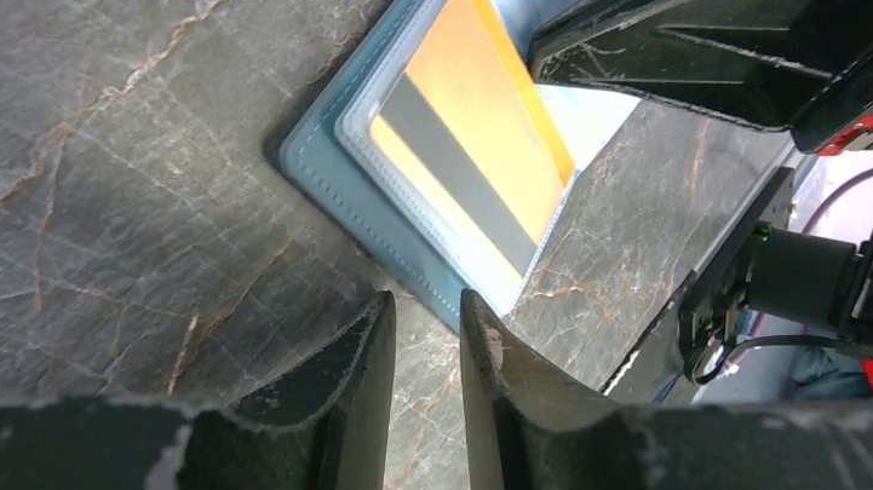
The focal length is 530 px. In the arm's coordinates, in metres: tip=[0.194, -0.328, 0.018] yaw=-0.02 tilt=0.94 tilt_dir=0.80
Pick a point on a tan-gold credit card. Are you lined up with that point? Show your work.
Tan-gold credit card: pixel (463, 132)
Spot straight below the gripper: (409, 297)
Gap right in the image ≈ 0.013 m
Gap up in the image ≈ 0.047 m
Image right, in the arm's axes = (cos(yaw), sin(yaw)) = (cos(-0.02), sin(-0.02)) = (1.000, -0.020)
Image up, in the arm's axes = (-sin(yaw), cos(yaw)) = (0.020, 1.000)
Move = gap right · image right + gap up · image up = 0.013 · (1.000, -0.020) + 0.047 · (0.020, 1.000) = (0.014, 0.047) m
New position = tip + move = (0.194, -0.328) + (0.014, 0.047) = (0.208, -0.281) m
Length of the move = √(0.014² + 0.047²) = 0.049 m
Lined up (within 0.02 m)? 0.049 ≥ 0.02, so no
